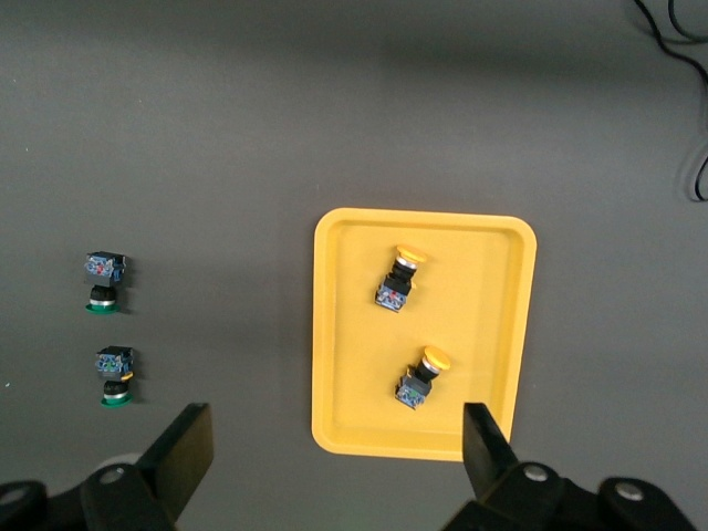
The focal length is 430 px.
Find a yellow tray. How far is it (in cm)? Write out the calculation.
Position in the image: (466, 309)
Edges: (313, 329), (522, 341)
Size in the image = √((522 − 313)² + (341 − 329)²) = 209 px
Real size ≈ 26.6 cm
Distance from the camera = focal length × real size / size in the image = 430 × 26.6 / 209 = 54.7 cm
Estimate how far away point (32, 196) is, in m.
0.558
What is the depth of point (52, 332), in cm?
60.0
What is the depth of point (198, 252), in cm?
56.3
